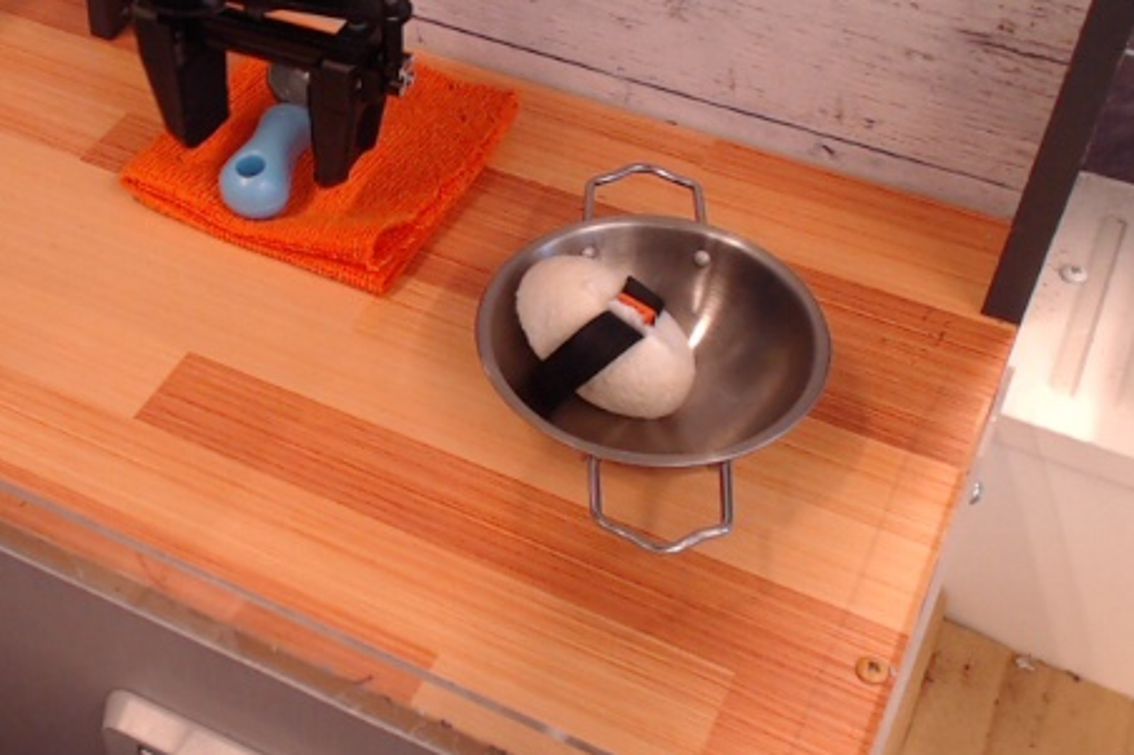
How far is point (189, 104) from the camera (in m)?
0.501
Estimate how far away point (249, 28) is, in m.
0.474
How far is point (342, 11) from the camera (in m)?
0.448
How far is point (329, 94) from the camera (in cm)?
46.2
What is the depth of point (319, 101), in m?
0.466
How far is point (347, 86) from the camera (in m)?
0.457
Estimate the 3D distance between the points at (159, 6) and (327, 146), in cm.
6.9
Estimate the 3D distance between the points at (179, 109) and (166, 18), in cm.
3.2
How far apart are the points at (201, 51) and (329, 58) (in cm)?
6.7
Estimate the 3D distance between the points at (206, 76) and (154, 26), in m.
0.033
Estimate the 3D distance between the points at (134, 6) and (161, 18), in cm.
1.0
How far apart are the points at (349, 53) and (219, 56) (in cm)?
7.2
